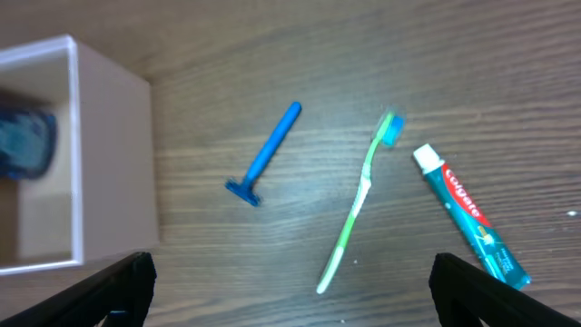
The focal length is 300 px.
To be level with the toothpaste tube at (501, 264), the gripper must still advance 0.119 meters.
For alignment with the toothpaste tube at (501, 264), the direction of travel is right.
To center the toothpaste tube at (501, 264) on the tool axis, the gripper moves 0.181 meters right and 0.111 meters down.
